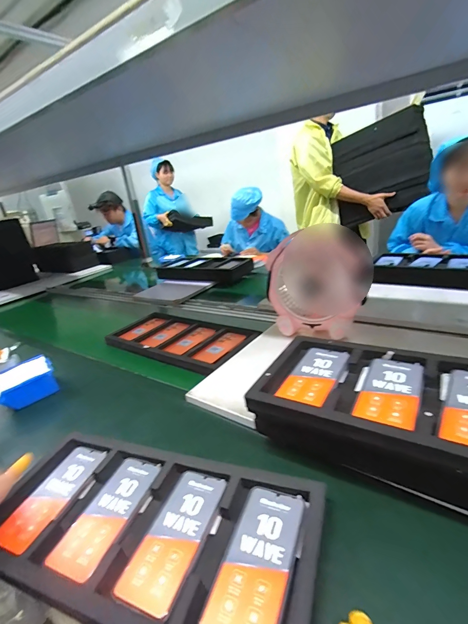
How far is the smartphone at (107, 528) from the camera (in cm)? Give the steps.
Opposite edges: (147, 462), (62, 575)
Actual size across the line of sight ≈ 20.7 cm
Apparent size = √((147 - 62)² + (575 - 462)²) = 141 px
Focal length ≈ 310 px
Distance from the camera = focal length × actual size / apparent size = 310 × 20.7 / 141 = 45.5 cm
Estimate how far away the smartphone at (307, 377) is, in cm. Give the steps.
Opposite edges: (274, 395), (349, 354)
Actual size across the line of sight ≈ 14.6 cm
Apparent size = √((349 - 274)² + (395 - 354)²) = 85 px
Distance from the camera = focal length × actual size / apparent size = 310 × 14.6 / 85 = 53.2 cm
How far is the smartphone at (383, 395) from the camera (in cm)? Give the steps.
Opposite edges: (396, 361), (381, 424)
Actual size across the line of sight ≈ 9.9 cm
Apparent size = √((396 - 381)² + (424 - 361)²) = 65 px
Distance from the camera = focal length × actual size / apparent size = 310 × 9.9 / 65 = 47.2 cm
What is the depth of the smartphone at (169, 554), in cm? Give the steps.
Opposite edges: (204, 474), (138, 610)
Actual size across the line of sight ≈ 19.9 cm
Apparent size = √((204 - 138)² + (610 - 474)²) = 151 px
Distance from the camera = focal length × actual size / apparent size = 310 × 19.9 / 151 = 40.9 cm
